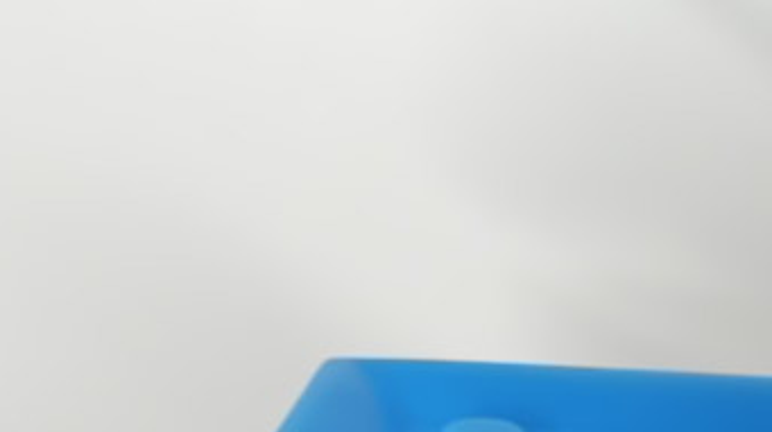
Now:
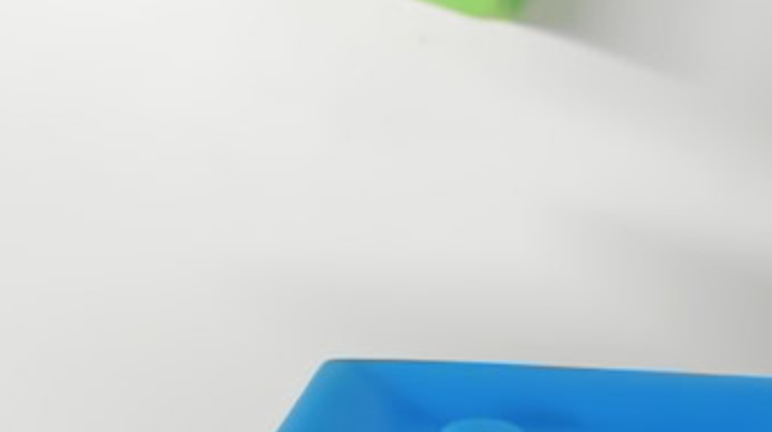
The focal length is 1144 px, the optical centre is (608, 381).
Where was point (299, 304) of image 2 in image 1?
out of view
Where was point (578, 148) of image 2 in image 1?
out of view
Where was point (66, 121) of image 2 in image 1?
out of view
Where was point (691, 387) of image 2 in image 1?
moved
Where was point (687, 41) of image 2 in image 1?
out of view
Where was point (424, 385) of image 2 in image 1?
moved
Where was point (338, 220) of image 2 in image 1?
out of view
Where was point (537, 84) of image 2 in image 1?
out of view
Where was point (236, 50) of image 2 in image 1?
out of view
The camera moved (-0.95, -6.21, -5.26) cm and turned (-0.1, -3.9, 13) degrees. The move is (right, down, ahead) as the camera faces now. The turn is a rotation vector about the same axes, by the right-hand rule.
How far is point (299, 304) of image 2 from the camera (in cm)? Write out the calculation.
Same point in image 1: out of view, so can't triangulate
Depth: about 23.9 cm
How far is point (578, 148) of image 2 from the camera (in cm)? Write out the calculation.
Same point in image 1: out of view, so can't triangulate
Depth: about 23.0 cm
